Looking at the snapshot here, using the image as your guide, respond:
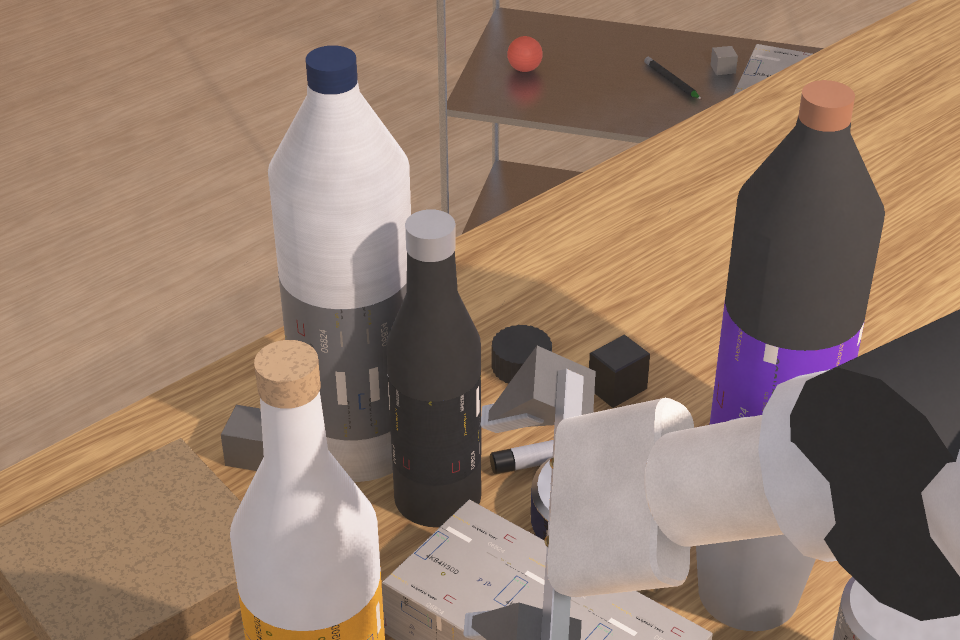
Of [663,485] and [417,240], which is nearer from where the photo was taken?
[663,485]

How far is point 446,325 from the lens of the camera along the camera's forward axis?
38.74 inches

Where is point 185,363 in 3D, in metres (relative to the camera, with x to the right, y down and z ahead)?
(-0.475, 0.070, 2.585)

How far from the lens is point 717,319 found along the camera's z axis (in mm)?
1249

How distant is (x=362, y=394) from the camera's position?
3.487 ft

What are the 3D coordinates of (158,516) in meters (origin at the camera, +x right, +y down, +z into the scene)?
(-0.211, 0.129, 1.052)

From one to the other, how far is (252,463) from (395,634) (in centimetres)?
18.4

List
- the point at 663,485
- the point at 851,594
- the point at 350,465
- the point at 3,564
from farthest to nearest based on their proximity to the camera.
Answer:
1. the point at 350,465
2. the point at 3,564
3. the point at 851,594
4. the point at 663,485

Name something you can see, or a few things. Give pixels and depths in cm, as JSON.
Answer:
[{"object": "bottle", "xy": [798, 258], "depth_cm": 94.0}]

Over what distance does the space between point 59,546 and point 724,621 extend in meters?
0.428

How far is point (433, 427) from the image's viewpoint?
3.351 feet

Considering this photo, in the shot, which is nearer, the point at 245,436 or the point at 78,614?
the point at 78,614

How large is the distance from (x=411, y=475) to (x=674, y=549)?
17.20 inches

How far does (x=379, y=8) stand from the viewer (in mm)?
3483

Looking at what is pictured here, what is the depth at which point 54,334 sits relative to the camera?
264.2cm

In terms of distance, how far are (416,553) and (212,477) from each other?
168 mm

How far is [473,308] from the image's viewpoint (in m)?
1.260

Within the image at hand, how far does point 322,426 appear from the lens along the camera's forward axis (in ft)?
2.554
